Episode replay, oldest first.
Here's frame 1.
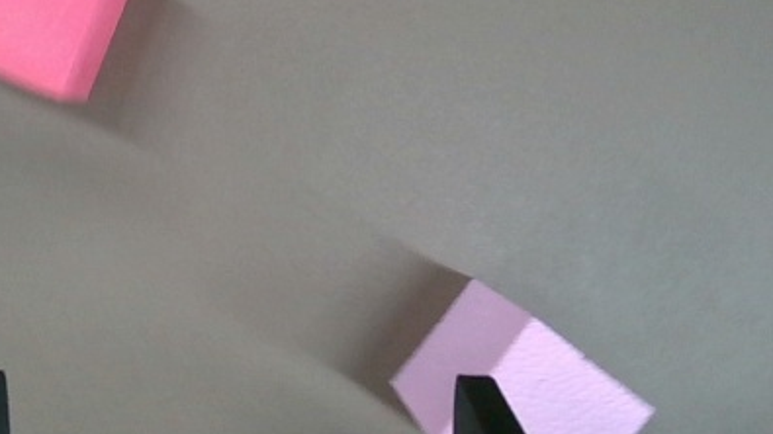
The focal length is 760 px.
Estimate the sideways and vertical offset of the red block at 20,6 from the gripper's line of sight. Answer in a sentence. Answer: Move 78mm to the left and 96mm up to align with the red block at 20,6.
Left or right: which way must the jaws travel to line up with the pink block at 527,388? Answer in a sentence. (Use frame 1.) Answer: The answer is right.
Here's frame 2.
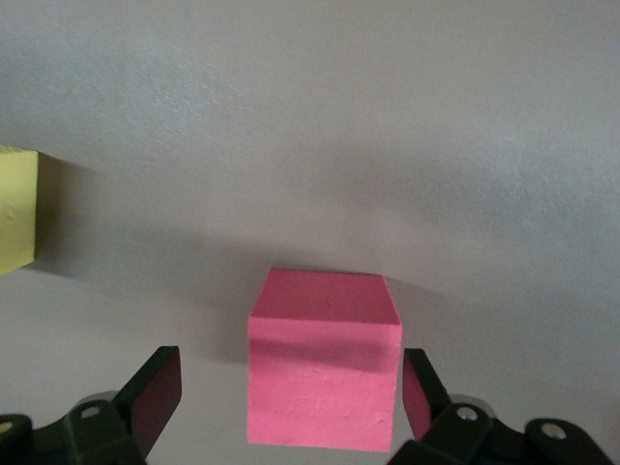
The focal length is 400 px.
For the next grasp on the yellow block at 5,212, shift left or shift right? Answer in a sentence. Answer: I'd say left.
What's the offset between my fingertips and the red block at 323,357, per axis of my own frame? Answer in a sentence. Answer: The move is 13mm to the right, 7mm up and 0mm back.
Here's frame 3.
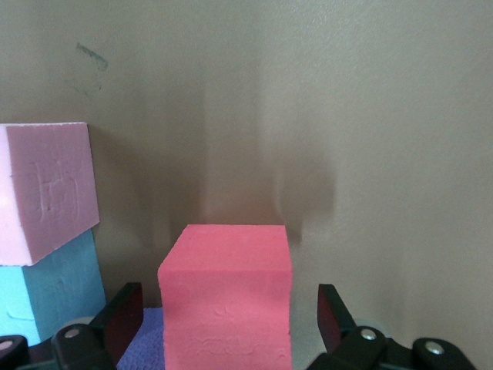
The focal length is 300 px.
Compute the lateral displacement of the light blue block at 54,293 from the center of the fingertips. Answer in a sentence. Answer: It comes to 92mm to the left.
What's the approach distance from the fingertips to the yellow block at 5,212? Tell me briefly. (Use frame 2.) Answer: 36mm.
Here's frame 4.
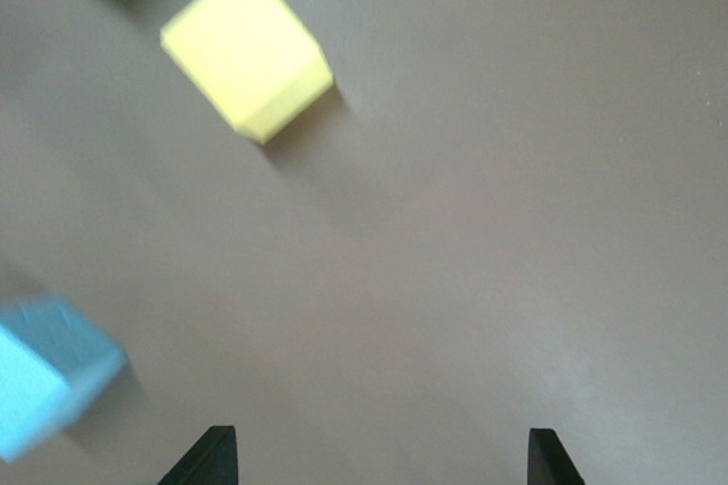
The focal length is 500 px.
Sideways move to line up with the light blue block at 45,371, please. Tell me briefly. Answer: Looks like 198mm to the left.
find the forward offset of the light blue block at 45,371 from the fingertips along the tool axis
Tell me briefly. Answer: Approximately 113mm.
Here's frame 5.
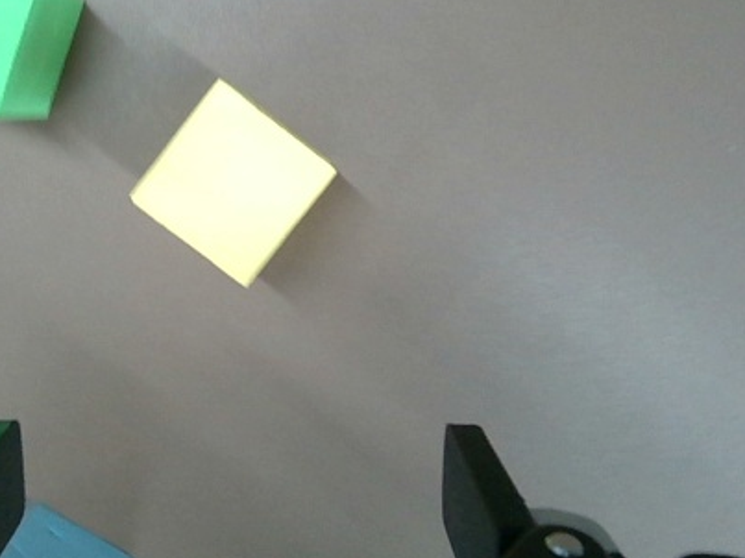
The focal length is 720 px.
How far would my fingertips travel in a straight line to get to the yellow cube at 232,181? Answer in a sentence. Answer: The yellow cube at 232,181 is 146mm away.
